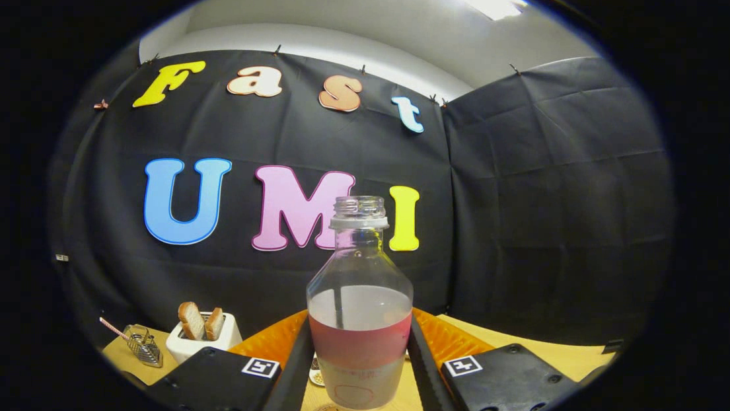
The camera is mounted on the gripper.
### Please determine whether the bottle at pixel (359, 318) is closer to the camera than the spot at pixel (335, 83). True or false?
True.

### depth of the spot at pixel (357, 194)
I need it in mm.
756

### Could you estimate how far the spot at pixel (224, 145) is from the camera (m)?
0.548

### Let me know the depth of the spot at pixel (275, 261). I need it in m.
0.566

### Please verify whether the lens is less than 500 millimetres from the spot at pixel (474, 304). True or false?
False.

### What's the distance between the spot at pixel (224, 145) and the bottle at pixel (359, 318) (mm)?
690

